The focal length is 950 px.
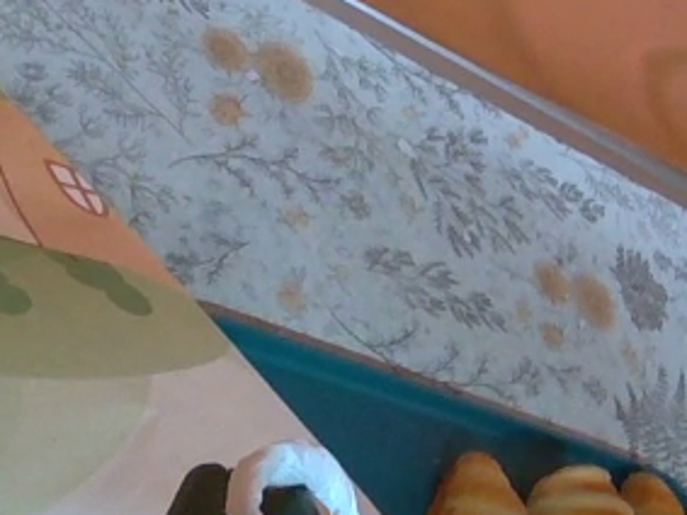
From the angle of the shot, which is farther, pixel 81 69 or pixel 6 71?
pixel 81 69

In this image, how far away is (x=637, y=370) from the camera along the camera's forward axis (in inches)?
25.57

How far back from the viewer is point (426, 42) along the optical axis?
2.108 feet

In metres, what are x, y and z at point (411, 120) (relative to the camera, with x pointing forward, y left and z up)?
(0.596, -0.041, 0.086)

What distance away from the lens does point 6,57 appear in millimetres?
423

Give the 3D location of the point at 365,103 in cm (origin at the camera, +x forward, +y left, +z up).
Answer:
(57.3, -1.2, 9.3)

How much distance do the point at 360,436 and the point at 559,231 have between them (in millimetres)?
246

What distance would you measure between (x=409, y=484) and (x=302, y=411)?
0.070 meters

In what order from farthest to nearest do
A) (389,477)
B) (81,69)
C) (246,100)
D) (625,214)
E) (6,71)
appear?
(625,214) → (246,100) → (389,477) → (81,69) → (6,71)

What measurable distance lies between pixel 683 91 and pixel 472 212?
0.775ft

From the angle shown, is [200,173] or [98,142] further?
[200,173]

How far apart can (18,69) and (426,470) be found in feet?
0.925

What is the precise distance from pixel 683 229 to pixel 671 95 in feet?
0.334

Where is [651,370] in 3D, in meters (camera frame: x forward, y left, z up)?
(0.659, -0.200, -0.073)

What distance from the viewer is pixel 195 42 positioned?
0.503 m

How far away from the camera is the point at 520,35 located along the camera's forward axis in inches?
26.49

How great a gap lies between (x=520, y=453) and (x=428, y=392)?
0.248 ft

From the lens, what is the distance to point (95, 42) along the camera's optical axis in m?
0.460

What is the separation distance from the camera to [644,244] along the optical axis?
71.2cm

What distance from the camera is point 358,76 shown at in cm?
58.0

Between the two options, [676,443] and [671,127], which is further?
[671,127]

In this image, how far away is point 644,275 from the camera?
2.285ft

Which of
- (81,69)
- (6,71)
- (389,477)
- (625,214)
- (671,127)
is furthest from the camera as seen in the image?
(671,127)
